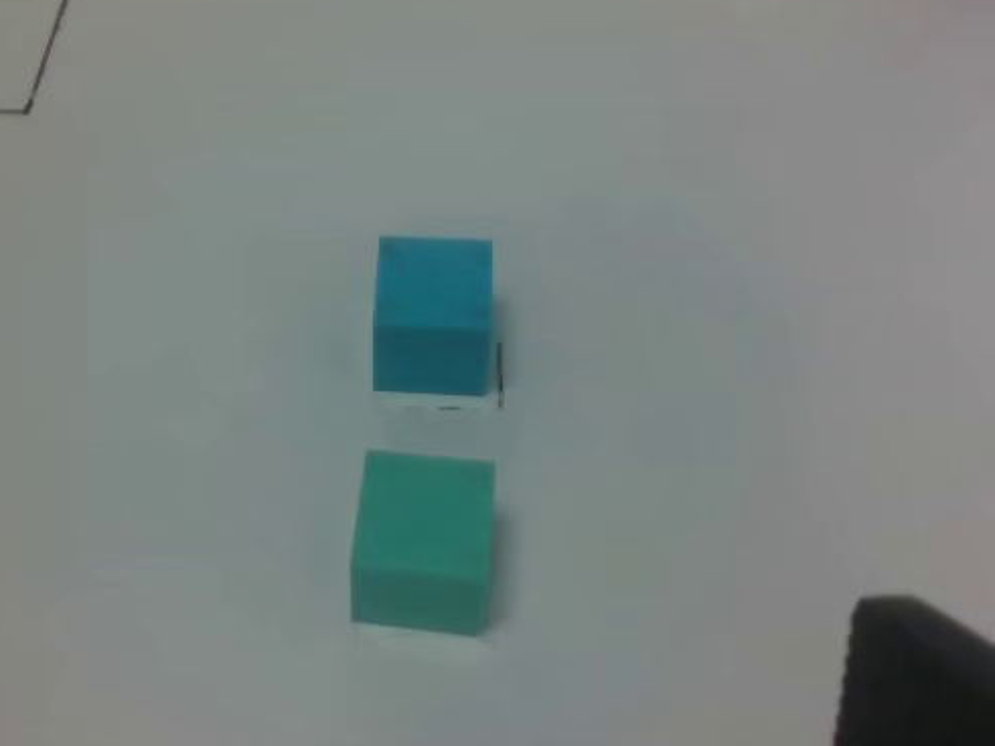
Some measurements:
1. How far do the fingertips need to slide left or right to match up with the sky-blue cube at (434, 307)?
Options: left by 1.4 inches | right by 1.4 inches
right by 1.4 inches
2. L/R offset to the teal-green cube at (424, 521) from the tips?
Options: left by 1.0 inches | right by 1.0 inches
right by 1.0 inches
